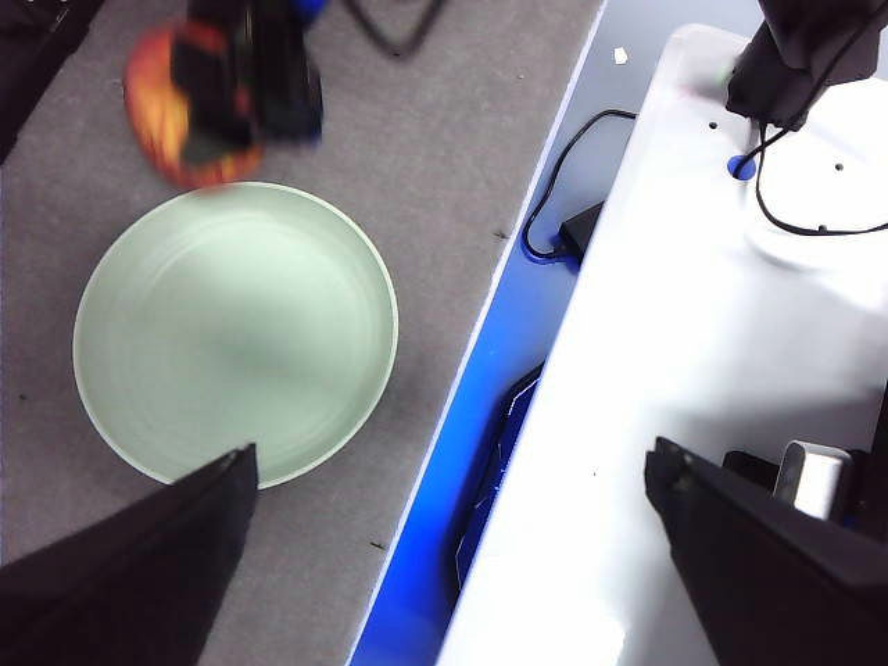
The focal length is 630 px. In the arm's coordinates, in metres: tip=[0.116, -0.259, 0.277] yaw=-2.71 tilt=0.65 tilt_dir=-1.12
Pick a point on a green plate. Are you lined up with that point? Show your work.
Green plate: at (236, 325)
Going straight down, the gripper lands at: (464, 504)
Error right in the picture ≈ -0.150 m
Error up in the picture ≈ 0.116 m
Picture right, in the arm's axes = (cos(yaw), sin(yaw)) = (cos(-2.71), sin(-2.71)) = (-0.908, -0.418)
Picture up, in the arm's axes = (-sin(yaw), cos(yaw)) = (0.418, -0.908)
Move = error right * picture right + error up * picture up = -0.150 * (-0.908, -0.418) + 0.116 * (0.418, -0.908) = (0.185, -0.043) m
Goal = tip + move = (0.116, -0.259) + (0.185, -0.043) = (0.301, -0.302) m
Distance to move = sqrt(0.185^2 + (-0.043)^2) = 0.190 m
Lined up (within 0.02 m)? 0.190 >= 0.02, so no
